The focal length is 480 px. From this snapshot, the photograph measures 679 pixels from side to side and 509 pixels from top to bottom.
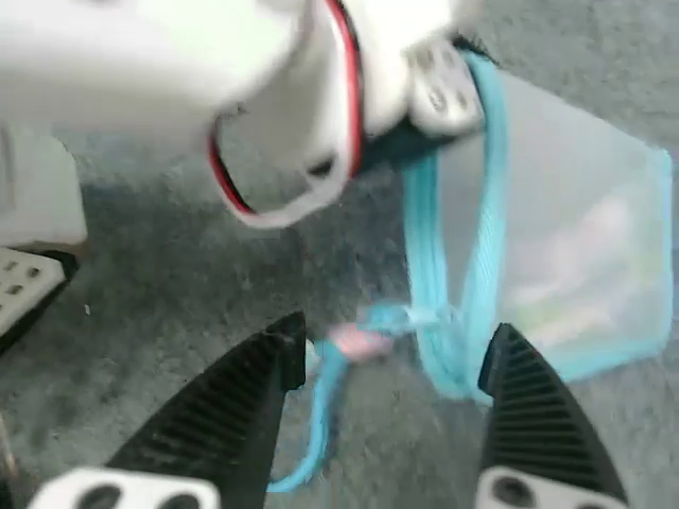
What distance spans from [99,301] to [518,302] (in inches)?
8.81

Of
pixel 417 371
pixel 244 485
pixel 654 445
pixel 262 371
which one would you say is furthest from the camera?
pixel 654 445

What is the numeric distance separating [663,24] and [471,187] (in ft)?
0.705

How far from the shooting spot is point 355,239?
25.9 cm

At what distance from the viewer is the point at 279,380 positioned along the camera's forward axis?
0.113 m

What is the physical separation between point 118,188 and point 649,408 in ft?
1.091

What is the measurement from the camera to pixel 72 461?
218mm

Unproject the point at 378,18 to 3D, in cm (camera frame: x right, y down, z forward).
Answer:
(0.5, -4.3, 8.7)

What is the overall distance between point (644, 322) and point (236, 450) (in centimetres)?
30.8

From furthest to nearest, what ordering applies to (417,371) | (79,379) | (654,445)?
(654,445) > (417,371) > (79,379)

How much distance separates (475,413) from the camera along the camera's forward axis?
0.265m

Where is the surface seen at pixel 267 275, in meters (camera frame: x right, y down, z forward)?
(-0.042, 0.010, 0.246)

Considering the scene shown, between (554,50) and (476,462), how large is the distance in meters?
0.260

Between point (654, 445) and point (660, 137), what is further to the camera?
point (660, 137)

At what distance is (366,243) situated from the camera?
0.855 ft

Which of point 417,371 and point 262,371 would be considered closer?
point 262,371

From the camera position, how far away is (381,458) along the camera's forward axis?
25.0cm

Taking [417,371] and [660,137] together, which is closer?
[417,371]

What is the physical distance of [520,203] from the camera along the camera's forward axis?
29.0 cm

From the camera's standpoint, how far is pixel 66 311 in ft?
0.733

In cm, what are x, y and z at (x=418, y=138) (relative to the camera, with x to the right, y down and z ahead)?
(1.6, -2.7, 11.1)

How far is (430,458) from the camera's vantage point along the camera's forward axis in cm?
25.6

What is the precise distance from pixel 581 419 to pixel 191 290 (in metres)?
0.191
